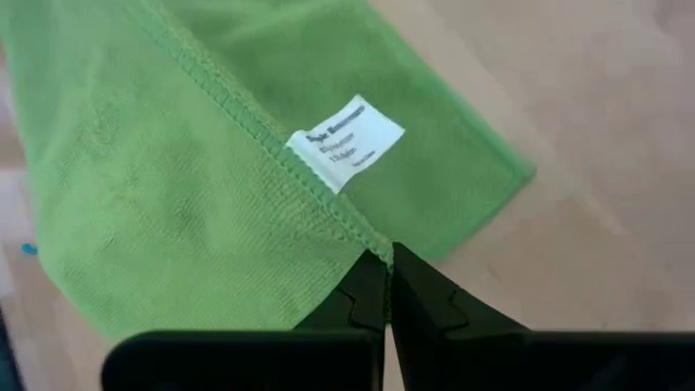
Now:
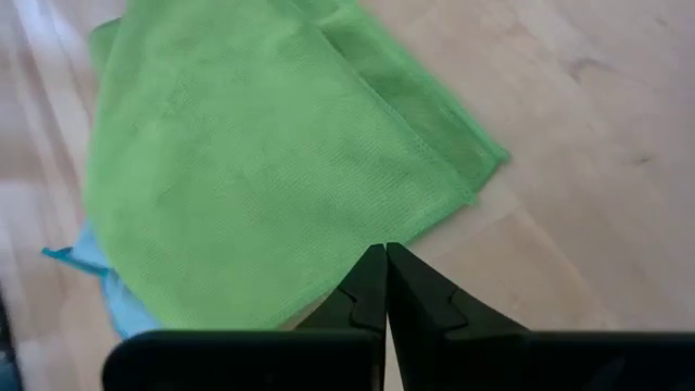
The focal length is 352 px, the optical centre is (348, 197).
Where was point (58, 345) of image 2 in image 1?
[54, 343]
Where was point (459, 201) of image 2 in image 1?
[509, 181]
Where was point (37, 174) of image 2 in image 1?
[19, 160]
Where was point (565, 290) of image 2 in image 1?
[642, 285]
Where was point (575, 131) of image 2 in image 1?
[659, 92]
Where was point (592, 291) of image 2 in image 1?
[679, 287]
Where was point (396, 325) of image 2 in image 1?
on the gripper
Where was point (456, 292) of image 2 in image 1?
on the gripper
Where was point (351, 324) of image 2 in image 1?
on the gripper
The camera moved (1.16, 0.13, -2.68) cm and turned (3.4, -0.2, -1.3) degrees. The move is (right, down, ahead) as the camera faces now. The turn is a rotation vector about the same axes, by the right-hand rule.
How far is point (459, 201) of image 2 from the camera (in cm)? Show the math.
Match in image 1: (509, 181)
Lens distortion: small
Corrected for the turn = (509, 181) rotated by (-3.4, 0.2, 1.3) degrees = (510, 206)
Shift in x = 510 - 459 = 51 px
Pixels from centre = 510 - 348 = 162 px
Depth = (focal length * move right - pixels from centre * move ahead) / shift = (352 * 1.16 - 162 * (-2.68)) / 51 = (408.32 - (-434.16)) / 51 = 842.48 / 51 = 16.5 cm
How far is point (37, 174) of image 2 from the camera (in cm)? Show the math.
Match in image 1: (19, 160)
Lens distortion: small
Corrected for the turn = (19, 160) rotated by (-3.4, 0.2, 1.3) degrees = (24, 174)
Shift in x = 24 - 37 = -13 px
Pixels from centre = 24 - 348 = -324 px
Depth = (focal length * move right - pixels from centre * move ahead) / shift = (352 * 1.16 - (-324) * (-2.68)) / (-13) = (408.32 - 868.32) / (-13) = -460 / (-13) = 35.4 cm
